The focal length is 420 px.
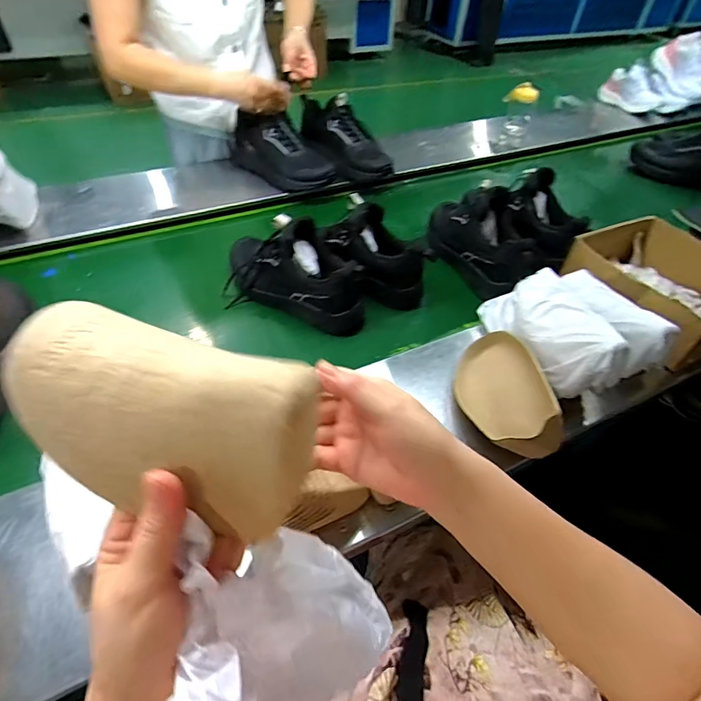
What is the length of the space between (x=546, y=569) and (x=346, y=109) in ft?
3.431

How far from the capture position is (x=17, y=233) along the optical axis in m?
0.871

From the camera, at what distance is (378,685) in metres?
0.466

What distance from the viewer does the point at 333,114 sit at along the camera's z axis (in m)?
1.027

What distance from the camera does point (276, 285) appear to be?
75.5 cm

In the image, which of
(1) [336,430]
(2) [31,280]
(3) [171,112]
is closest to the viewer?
(1) [336,430]

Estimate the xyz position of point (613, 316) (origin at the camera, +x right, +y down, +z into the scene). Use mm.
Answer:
(377, -48, 607)

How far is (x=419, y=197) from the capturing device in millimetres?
1095

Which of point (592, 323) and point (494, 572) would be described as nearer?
point (494, 572)

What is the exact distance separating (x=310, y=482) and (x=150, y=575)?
0.239 meters

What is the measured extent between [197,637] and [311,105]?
114.8 centimetres

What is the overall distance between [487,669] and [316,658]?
0.369 metres

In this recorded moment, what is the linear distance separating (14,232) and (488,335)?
951mm

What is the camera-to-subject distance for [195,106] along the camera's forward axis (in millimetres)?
1014

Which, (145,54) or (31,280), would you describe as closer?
(31,280)

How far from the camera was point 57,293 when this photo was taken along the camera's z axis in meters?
0.754

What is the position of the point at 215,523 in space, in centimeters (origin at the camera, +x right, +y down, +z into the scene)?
(-7.1, 9.2, 22.5)

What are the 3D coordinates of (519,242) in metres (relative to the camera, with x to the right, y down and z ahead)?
(0.290, -0.185, 0.729)

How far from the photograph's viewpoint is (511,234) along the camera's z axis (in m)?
0.816

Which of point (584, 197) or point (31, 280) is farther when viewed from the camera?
point (584, 197)

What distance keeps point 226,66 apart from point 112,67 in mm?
238

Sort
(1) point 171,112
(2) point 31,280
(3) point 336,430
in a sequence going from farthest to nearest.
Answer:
(1) point 171,112 > (2) point 31,280 > (3) point 336,430

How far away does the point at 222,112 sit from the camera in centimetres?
103.1
